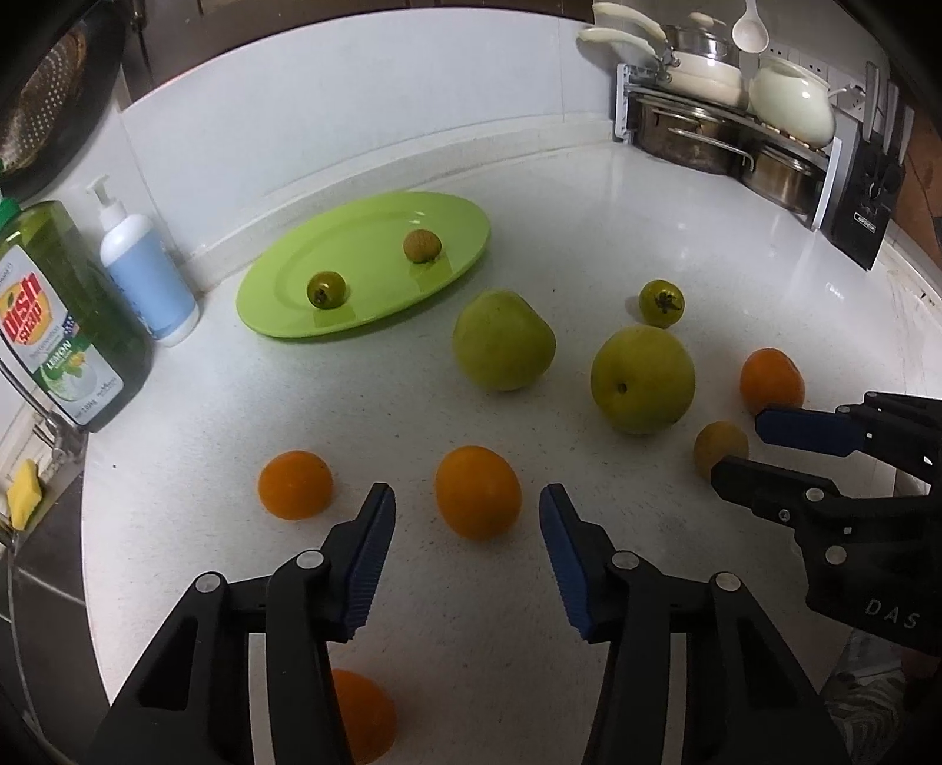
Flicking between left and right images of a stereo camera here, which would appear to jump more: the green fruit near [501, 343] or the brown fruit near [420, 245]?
the green fruit
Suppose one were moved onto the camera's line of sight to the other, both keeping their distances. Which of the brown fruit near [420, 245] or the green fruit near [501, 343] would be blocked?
the brown fruit
